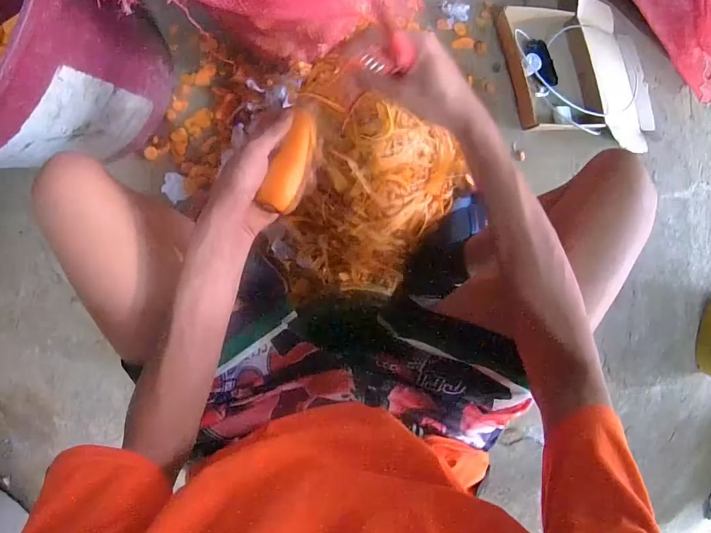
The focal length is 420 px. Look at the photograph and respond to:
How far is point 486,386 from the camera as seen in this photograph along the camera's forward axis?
42.5 centimetres

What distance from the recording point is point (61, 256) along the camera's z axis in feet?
1.17

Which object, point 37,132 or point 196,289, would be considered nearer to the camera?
point 196,289

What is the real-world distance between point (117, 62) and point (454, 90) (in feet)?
1.56

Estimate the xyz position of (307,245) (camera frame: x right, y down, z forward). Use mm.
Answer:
(-92, -40, 790)

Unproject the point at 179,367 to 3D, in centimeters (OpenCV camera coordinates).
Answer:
(-16.1, 9.6, 35.1)

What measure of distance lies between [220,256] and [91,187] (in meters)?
0.16

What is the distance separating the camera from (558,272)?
345mm

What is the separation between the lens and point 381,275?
2.650ft

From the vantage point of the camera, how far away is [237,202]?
379 mm

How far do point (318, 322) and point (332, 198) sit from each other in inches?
10.67

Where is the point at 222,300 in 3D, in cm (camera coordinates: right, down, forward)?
(-12.7, 3.4, 38.2)

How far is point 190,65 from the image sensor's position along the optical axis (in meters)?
0.74

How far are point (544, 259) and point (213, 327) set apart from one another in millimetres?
317

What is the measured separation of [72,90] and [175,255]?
28.0cm

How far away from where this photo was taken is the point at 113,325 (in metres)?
0.38

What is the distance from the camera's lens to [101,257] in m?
0.36

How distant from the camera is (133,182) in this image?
768 millimetres

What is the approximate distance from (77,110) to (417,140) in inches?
21.72
